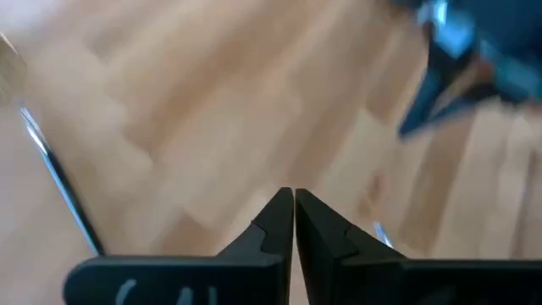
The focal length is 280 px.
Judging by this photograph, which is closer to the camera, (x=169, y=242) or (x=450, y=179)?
(x=169, y=242)

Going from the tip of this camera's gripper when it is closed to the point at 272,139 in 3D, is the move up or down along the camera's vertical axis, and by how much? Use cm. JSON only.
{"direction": "up", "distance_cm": 3.3}

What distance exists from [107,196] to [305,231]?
18.0cm

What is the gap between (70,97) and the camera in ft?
0.717

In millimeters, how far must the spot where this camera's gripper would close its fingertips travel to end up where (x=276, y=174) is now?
134

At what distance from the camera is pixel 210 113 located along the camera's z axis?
0.804 ft

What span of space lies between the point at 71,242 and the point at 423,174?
1.032ft

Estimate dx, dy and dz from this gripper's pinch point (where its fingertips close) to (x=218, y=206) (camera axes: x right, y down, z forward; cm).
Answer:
(-5.5, 2.3, 11.4)

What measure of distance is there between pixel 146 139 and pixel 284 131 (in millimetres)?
121

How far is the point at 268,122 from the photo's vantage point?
0.257 metres

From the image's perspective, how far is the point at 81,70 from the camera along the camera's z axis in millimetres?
227

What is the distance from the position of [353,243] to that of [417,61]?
335 millimetres

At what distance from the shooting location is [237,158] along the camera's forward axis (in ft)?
0.785

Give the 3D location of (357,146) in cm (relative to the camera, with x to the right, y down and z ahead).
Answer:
(8.5, -0.8, 27.4)

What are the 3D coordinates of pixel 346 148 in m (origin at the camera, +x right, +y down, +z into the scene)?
(0.073, -0.006, 0.270)

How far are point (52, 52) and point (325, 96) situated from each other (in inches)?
9.65

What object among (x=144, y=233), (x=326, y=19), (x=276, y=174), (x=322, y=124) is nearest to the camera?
(x=144, y=233)

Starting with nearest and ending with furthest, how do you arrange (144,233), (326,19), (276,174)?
1. (144,233)
2. (276,174)
3. (326,19)

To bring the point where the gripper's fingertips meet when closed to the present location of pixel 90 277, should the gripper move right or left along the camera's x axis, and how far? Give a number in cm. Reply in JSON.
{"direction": "left", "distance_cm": 3.3}

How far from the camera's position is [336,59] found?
0.300m

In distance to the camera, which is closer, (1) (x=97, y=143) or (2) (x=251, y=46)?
(1) (x=97, y=143)

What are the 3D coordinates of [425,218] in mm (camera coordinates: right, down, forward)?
(152, 63, 270)

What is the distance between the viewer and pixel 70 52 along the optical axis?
0.229m

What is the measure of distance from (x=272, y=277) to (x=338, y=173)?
234 mm

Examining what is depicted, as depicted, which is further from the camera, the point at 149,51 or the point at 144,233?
the point at 149,51

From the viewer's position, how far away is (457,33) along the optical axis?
17.6cm

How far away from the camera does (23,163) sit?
0.197m
